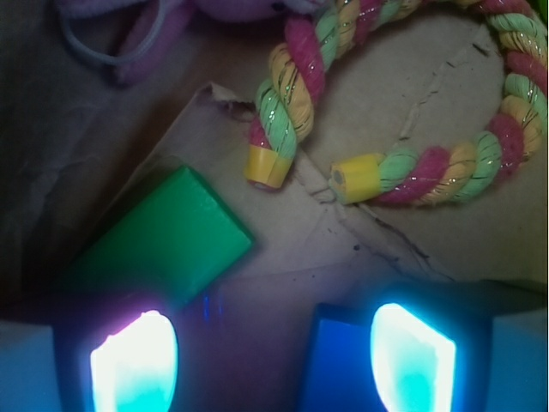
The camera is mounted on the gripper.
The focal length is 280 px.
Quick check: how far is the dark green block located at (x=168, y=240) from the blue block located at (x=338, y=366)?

2.5 inches.

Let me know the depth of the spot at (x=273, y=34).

3.6 inches.

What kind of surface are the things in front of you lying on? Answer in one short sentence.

They are lying on a creased, brownish surface that looks like paper or cardboard.

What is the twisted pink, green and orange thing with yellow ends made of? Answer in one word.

Rope

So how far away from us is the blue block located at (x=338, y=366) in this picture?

3.3 inches.

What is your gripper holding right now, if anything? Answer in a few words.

Nothing, it's empty

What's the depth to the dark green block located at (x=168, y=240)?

3.3 inches.

